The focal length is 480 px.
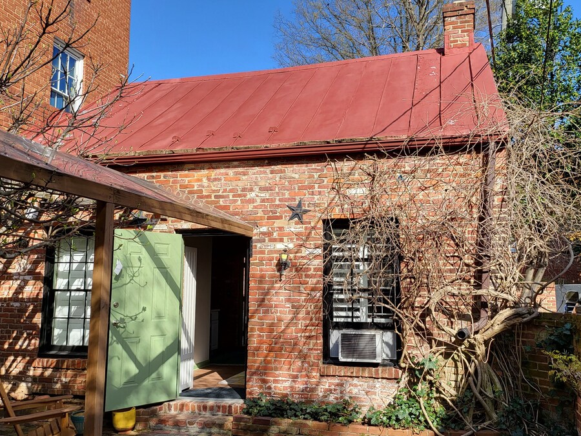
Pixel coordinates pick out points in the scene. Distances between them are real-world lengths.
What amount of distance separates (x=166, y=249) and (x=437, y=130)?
3.95 m

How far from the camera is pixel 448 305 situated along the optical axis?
18.9 ft

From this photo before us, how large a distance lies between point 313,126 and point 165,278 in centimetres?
297

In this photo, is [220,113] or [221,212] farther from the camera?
[220,113]

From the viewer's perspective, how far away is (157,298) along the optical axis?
21.8ft

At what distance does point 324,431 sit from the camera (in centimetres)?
565

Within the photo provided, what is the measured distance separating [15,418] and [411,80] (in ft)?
22.2

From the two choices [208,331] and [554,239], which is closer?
[554,239]

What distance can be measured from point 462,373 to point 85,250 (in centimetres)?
548

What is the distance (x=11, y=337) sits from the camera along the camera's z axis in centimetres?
734

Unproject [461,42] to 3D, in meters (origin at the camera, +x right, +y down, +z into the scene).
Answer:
(2.91, -3.00, 8.10)

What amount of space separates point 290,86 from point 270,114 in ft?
4.03

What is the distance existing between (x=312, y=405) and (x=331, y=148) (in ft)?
10.5

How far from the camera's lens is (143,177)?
7.18 meters

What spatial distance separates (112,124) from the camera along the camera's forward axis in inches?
340

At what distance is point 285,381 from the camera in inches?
243

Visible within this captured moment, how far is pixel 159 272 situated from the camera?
21.9 feet

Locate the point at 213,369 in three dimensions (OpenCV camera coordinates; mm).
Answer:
(-1386, 2726, 8801)

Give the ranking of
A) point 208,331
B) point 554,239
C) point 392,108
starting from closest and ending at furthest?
point 554,239 < point 392,108 < point 208,331

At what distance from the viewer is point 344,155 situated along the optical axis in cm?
634

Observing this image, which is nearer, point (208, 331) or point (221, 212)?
point (221, 212)

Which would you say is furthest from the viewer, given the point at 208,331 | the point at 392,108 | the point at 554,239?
the point at 208,331

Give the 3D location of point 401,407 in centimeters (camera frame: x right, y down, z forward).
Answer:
(128, 220, 553)
